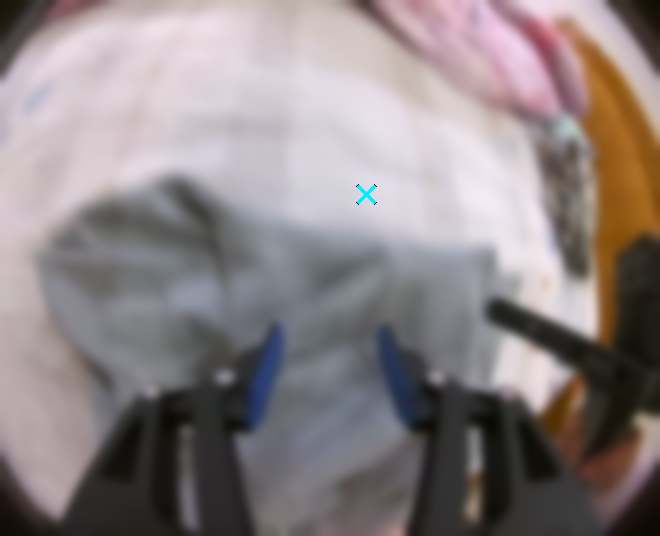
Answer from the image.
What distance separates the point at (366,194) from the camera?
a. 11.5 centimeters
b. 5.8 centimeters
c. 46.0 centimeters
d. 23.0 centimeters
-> d. 23.0 centimeters
